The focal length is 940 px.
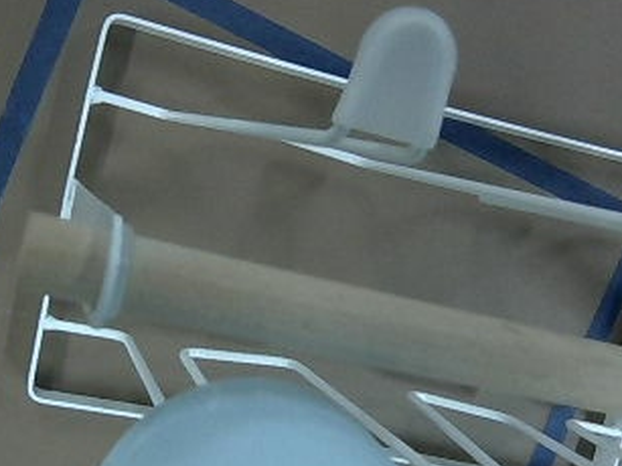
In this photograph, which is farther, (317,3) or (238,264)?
(317,3)

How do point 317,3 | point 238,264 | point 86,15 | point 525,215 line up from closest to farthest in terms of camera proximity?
point 238,264, point 86,15, point 317,3, point 525,215

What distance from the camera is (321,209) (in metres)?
0.35

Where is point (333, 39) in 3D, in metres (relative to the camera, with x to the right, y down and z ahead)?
(0.008, -0.068, 0.343)

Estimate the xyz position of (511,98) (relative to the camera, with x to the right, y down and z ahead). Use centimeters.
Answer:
(7.4, -5.0, 36.3)

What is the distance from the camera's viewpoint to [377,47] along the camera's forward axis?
0.600ft

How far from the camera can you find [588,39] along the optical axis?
370 millimetres

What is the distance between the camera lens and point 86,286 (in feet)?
0.50

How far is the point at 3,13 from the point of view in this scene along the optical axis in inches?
12.28

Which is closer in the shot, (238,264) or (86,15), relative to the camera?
(238,264)

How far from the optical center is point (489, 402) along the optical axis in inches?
14.53

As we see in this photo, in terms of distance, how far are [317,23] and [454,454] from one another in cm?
17.1

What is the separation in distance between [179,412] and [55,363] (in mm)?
165

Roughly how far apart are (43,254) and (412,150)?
7.8 centimetres

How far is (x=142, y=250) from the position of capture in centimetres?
15.7

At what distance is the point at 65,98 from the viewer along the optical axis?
31.9 cm

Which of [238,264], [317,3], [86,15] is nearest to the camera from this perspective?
[238,264]

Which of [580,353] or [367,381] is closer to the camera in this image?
[580,353]

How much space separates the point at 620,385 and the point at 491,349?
2.7 centimetres

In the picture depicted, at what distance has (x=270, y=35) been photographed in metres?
0.34

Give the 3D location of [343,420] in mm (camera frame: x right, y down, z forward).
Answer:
(6, 35, 174)

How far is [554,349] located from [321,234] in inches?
6.87

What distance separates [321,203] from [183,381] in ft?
0.27
